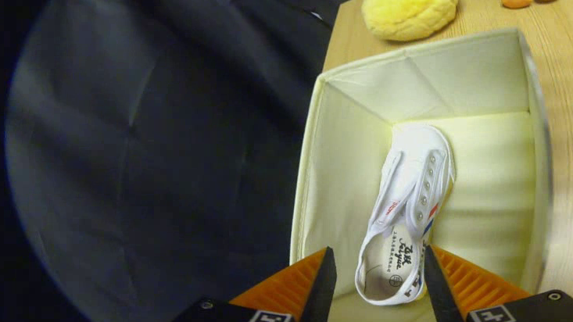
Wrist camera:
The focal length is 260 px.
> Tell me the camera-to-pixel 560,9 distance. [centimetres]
13.7 cm
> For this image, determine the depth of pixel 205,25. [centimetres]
72.5 cm
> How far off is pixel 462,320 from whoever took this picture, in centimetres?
5.9 cm
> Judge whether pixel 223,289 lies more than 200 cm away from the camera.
no
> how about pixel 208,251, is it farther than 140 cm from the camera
no
